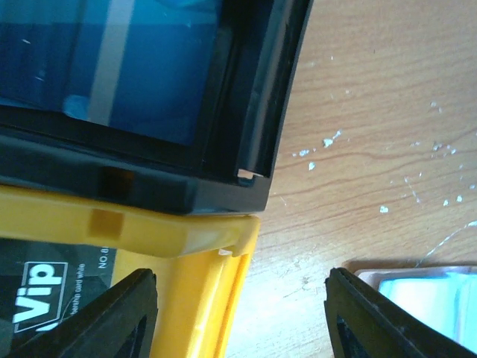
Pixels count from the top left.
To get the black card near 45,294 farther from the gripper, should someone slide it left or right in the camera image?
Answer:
Left
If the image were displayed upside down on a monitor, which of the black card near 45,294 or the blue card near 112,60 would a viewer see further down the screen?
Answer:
The blue card
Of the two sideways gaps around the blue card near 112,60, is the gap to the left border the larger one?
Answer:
No
